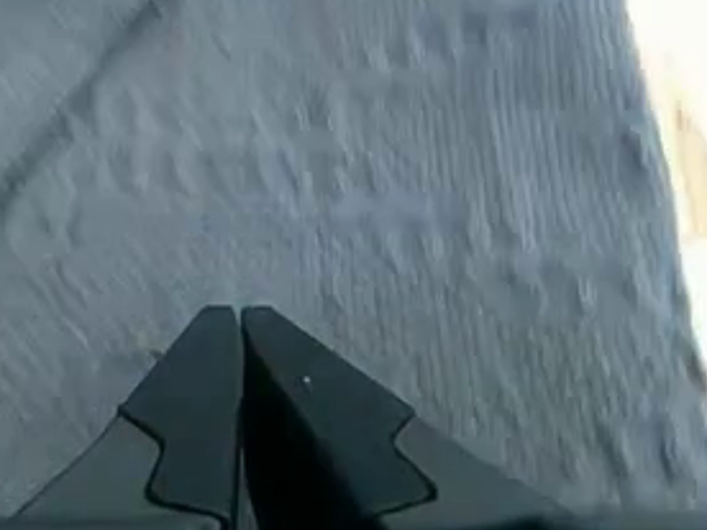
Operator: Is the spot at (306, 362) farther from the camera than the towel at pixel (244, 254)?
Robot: no
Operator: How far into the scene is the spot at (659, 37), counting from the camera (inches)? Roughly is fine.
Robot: approx. 6 in
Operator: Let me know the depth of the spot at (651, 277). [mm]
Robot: approx. 128 mm
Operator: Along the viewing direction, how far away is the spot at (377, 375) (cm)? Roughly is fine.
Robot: approx. 12 cm
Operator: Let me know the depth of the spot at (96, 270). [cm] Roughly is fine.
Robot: approx. 12 cm
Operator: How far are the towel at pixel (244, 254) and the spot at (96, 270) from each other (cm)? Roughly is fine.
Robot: approx. 2 cm
